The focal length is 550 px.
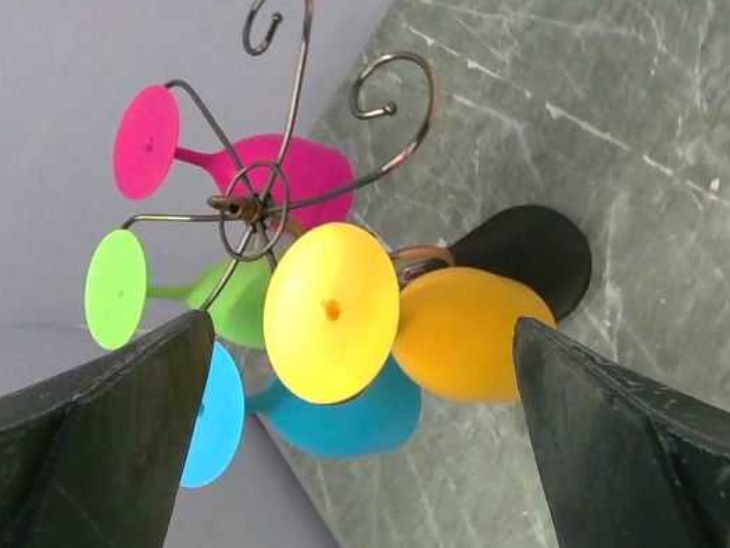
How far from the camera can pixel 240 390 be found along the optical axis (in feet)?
0.851

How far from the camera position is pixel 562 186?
0.521 m

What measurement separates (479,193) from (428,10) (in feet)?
0.830

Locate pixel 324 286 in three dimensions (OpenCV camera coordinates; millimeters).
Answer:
(-18, 5, 234)

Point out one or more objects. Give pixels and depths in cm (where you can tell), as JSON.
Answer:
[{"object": "yellow glass", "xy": [468, 333]}, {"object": "rack", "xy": [256, 206], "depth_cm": 29.6}]

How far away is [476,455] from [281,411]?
0.932 ft

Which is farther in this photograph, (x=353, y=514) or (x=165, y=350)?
(x=353, y=514)

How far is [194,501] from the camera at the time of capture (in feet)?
1.920

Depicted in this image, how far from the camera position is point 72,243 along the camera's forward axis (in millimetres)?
633

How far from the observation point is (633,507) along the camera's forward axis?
85 millimetres

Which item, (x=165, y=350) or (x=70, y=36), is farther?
(x=70, y=36)

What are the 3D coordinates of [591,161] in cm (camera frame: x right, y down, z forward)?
(21.4, -10.6, 50.8)

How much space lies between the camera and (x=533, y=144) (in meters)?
0.545

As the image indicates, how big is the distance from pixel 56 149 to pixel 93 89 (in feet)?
0.244

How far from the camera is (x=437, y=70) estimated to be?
24.78 inches

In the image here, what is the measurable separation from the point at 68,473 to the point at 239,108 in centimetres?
63.0

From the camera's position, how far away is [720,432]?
0.075 meters

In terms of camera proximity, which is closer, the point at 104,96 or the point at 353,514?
the point at 104,96
